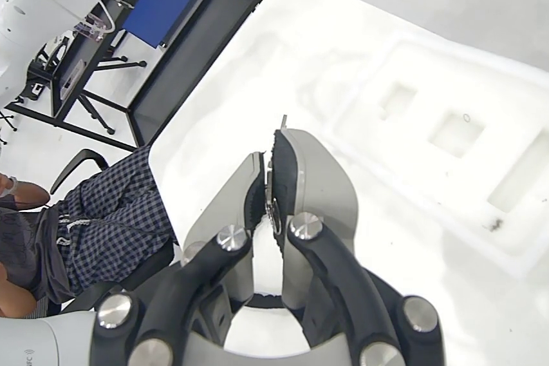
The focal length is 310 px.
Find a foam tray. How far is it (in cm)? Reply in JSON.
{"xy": [528, 160], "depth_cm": 31.8}
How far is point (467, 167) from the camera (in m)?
0.352
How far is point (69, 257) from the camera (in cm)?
90.8
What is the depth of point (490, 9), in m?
1.019
